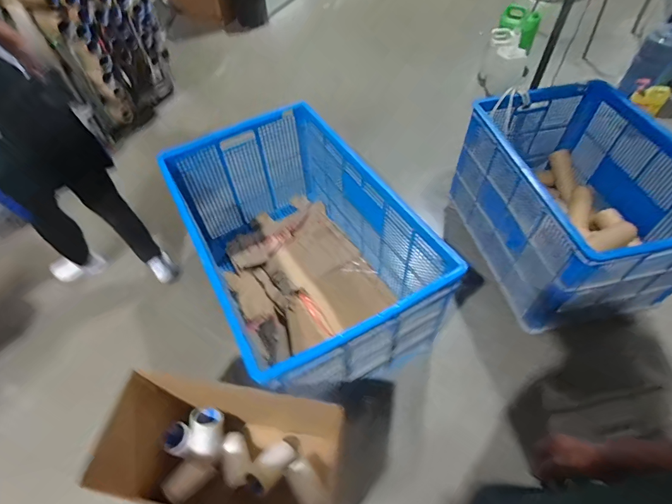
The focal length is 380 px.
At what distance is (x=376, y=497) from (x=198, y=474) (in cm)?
58.5

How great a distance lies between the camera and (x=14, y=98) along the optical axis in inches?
46.21

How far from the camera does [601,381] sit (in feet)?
4.98

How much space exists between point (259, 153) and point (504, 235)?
108.3cm

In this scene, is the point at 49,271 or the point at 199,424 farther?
the point at 49,271

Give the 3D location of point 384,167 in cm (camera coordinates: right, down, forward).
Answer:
(25.6, -46.5, 210.1)

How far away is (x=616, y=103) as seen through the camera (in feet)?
5.42

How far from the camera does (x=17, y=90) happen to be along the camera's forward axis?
118.7cm

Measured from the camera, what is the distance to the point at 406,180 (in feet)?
6.69

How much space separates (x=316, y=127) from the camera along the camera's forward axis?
1603mm

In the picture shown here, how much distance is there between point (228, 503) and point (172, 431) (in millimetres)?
278

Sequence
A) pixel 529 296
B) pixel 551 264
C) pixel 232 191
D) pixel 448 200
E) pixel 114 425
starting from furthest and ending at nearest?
pixel 448 200 > pixel 232 191 > pixel 529 296 > pixel 551 264 > pixel 114 425

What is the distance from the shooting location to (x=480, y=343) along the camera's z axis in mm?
1525

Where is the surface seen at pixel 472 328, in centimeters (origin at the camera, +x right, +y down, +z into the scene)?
(53.2, 30.3, 154.5)

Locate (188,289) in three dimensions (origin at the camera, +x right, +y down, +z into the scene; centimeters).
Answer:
(-72.2, 18.2, 180.3)

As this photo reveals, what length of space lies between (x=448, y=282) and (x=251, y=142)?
3.388 feet

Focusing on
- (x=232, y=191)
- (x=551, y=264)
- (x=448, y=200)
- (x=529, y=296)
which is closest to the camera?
(x=551, y=264)

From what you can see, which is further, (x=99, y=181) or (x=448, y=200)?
(x=448, y=200)

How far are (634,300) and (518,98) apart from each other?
0.89 meters

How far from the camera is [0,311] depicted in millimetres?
1587

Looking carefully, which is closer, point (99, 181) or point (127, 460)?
point (127, 460)

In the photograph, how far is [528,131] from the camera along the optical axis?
1.78m

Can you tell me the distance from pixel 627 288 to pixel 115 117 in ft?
9.23
